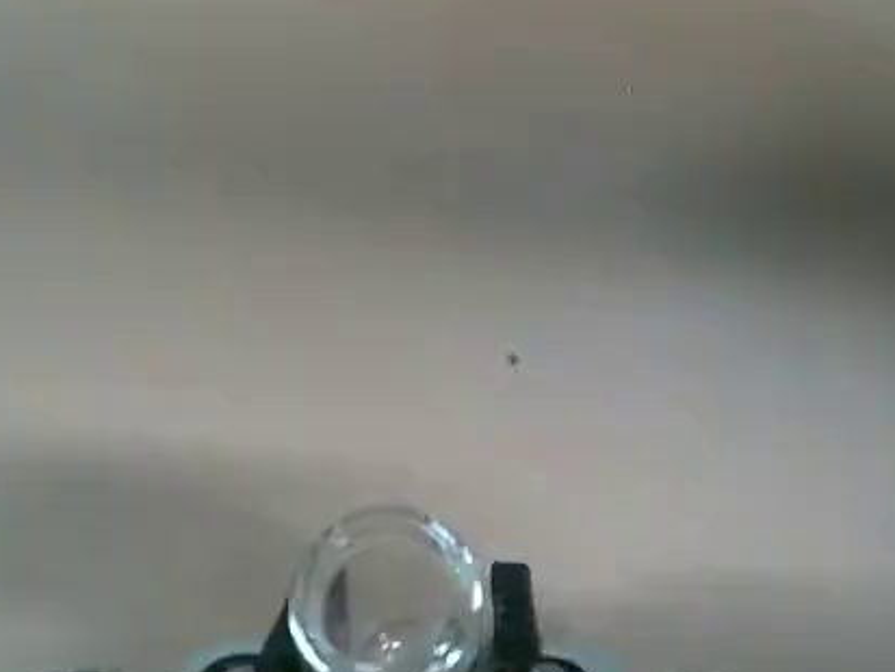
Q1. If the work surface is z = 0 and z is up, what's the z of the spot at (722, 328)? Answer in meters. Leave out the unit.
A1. 0.000

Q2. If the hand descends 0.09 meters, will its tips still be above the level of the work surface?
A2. No.

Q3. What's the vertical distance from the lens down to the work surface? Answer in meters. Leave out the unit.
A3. 0.201

